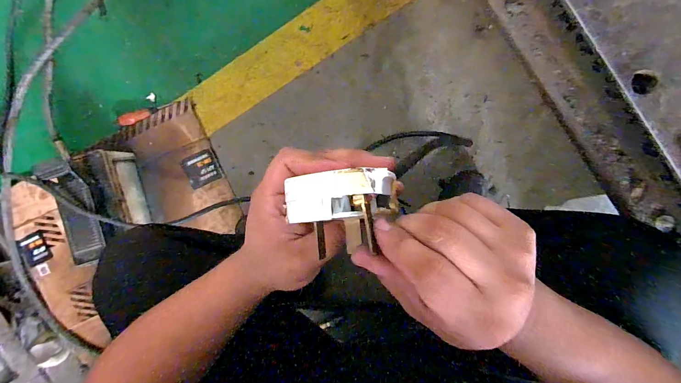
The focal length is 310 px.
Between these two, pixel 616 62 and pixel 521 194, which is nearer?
pixel 616 62

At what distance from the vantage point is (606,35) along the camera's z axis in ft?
0.953

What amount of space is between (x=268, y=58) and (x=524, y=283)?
0.792 metres

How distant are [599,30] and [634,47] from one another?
0.116 ft

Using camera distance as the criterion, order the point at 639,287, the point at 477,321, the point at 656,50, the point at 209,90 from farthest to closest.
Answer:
the point at 209,90, the point at 639,287, the point at 656,50, the point at 477,321

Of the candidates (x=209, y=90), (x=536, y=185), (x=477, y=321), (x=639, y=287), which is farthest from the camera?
(x=209, y=90)

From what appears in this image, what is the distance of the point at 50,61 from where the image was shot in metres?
0.745

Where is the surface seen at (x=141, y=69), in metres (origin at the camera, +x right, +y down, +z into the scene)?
(-0.530, -0.325, 0.837)

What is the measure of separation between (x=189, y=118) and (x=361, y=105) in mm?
455

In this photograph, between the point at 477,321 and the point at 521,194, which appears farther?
the point at 521,194

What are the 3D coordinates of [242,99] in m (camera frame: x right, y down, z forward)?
(-0.252, -0.236, 0.806)

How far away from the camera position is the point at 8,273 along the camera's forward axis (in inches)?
33.49

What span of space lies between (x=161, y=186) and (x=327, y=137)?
1.504 ft

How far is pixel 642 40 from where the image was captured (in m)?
0.287

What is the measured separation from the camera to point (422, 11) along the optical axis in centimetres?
74.9

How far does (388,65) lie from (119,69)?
69.8cm

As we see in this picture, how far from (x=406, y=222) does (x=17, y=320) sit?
1184mm

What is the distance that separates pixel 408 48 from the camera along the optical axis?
2.540ft

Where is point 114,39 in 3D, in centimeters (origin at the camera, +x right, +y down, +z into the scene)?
(-57.5, -38.6, 79.9)

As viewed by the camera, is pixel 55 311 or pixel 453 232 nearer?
pixel 453 232

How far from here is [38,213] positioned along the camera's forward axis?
0.859 meters

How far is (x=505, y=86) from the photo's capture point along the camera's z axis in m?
0.733

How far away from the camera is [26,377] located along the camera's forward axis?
75.2cm
